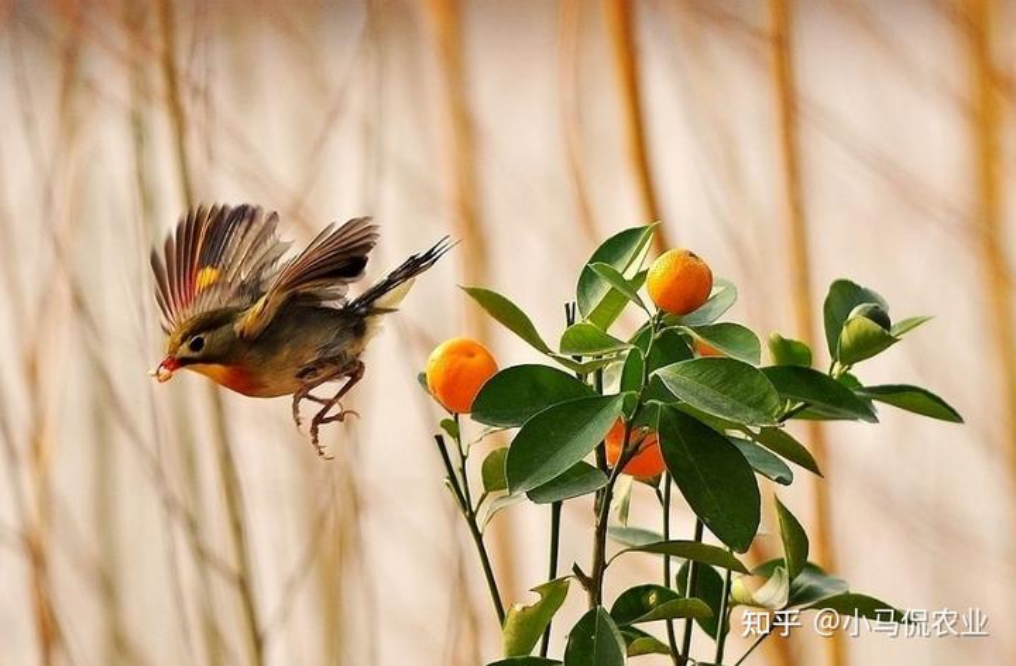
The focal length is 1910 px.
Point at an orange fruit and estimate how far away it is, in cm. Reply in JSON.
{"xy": [459, 373], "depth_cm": 86.0}
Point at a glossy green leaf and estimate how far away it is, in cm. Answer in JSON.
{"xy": [711, 477], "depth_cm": 80.6}
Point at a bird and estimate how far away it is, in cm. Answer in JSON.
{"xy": [274, 305], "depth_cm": 81.4}
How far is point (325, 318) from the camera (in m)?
0.83
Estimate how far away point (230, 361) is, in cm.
80.3
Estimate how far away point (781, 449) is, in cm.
89.8
